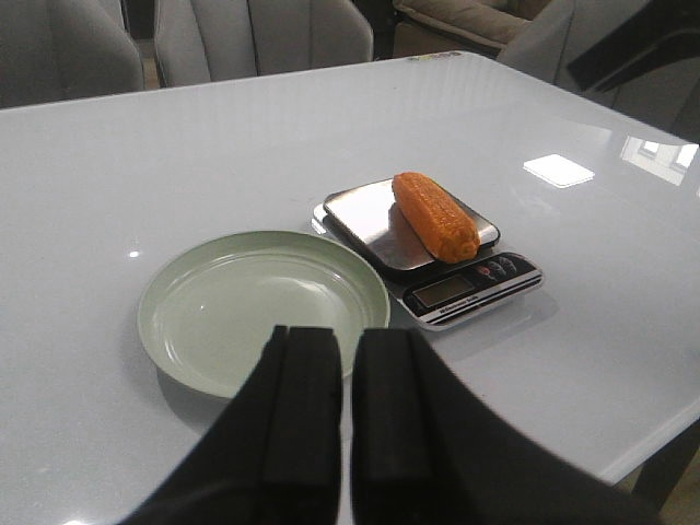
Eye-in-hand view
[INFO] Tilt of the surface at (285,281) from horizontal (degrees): 4°
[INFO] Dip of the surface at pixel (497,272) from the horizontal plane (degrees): 2°
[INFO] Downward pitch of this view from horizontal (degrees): 38°
